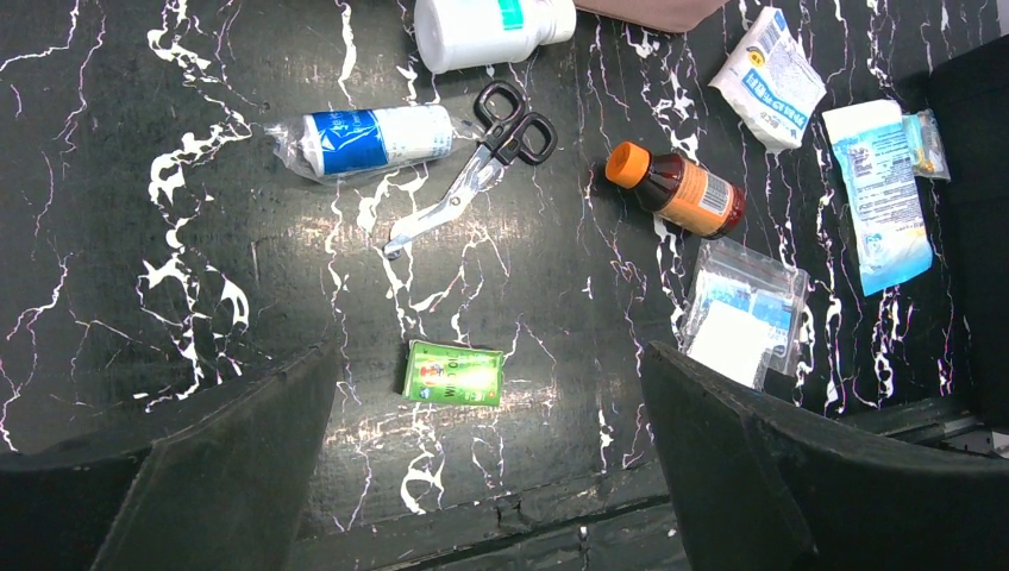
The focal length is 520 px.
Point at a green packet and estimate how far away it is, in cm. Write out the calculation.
Position in the image: (452, 372)
Edges: (405, 369), (501, 381)
Apparent span = sqrt((501 - 405)^2 + (381 - 369)^2) = 97 px
Actual span ≈ 5.9 cm
Distance = focal length * actual span / apparent span = 520 * 5.9 / 97 = 31.6 cm
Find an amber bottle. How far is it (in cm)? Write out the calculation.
Position in the image: (680, 192)
Edges: (610, 153), (738, 223)
Apparent span = sqrt((738 - 610)^2 + (223 - 153)^2) = 146 px
Actual span ≈ 10.5 cm
Distance = focal length * actual span / apparent span = 520 * 10.5 / 146 = 37.4 cm
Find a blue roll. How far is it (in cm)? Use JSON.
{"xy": [370, 136], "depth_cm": 28.2}
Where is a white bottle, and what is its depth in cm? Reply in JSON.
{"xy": [488, 26], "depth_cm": 30.0}
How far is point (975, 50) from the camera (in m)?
0.50
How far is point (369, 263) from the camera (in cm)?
30.9
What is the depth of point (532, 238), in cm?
35.2
